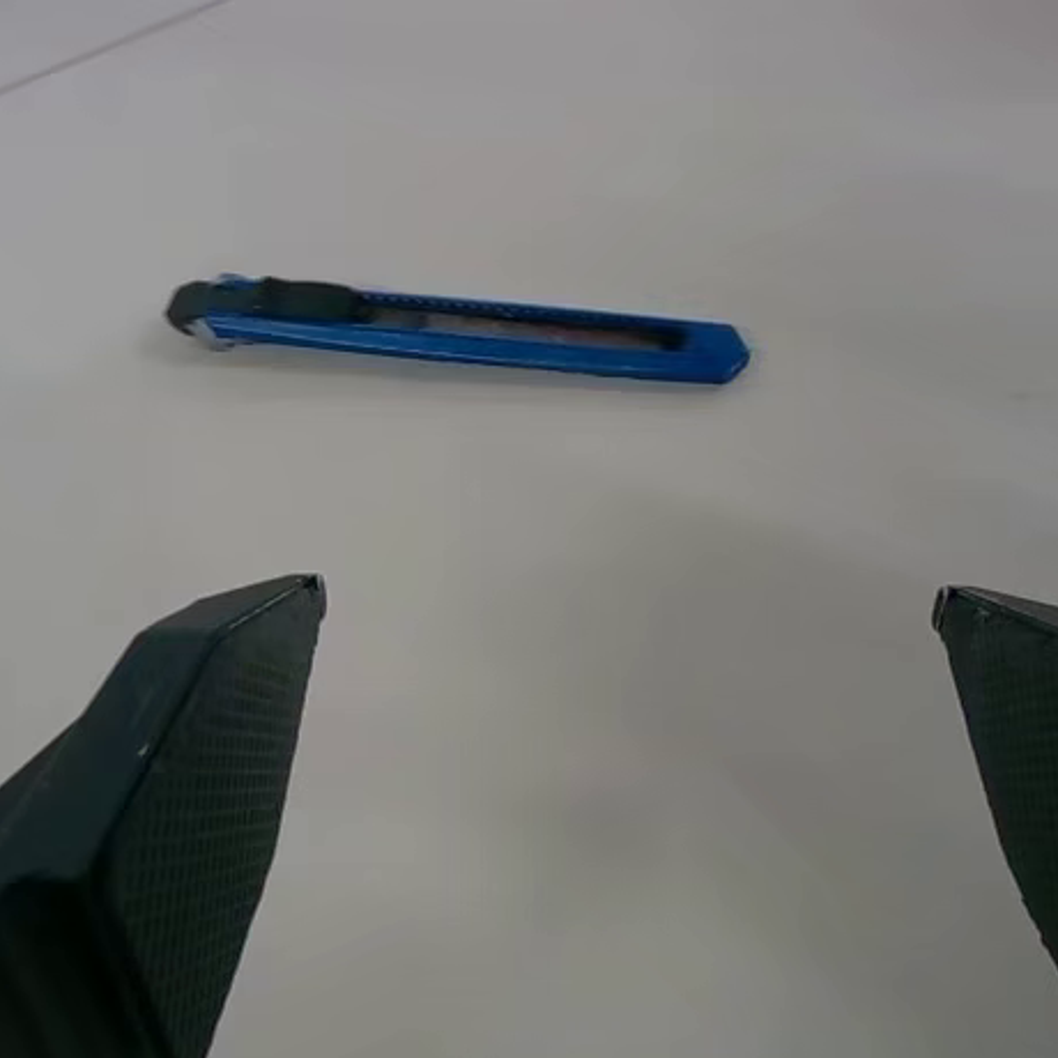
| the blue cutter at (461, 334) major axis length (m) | 0.121 |
